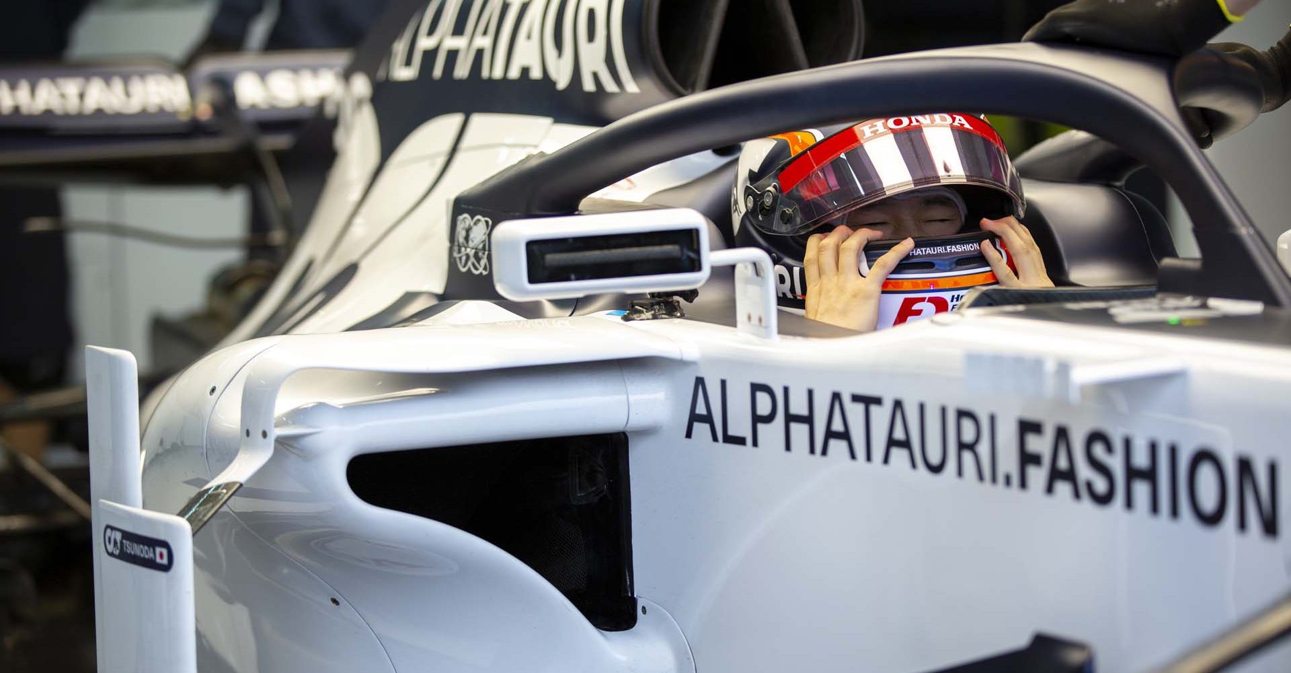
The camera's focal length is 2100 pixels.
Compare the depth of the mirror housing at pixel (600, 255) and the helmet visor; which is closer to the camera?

mirror housing

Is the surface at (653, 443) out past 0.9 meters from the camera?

yes

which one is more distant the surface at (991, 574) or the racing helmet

racing helmet

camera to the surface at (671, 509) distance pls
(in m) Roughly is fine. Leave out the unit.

2.0

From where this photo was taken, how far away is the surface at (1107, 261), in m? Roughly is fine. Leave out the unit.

2.4

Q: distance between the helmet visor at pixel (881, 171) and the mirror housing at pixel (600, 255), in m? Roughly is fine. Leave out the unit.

0.4

